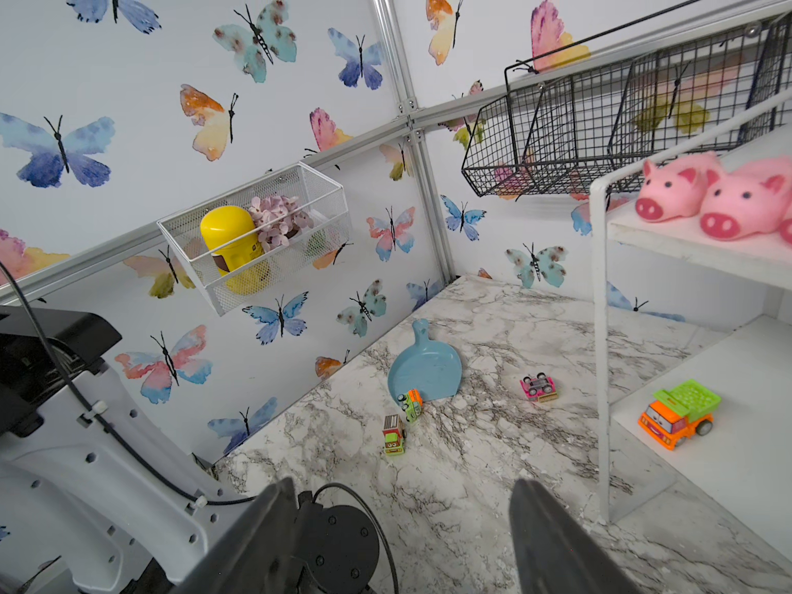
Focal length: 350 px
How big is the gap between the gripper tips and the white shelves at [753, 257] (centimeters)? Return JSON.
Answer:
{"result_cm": 19.3}
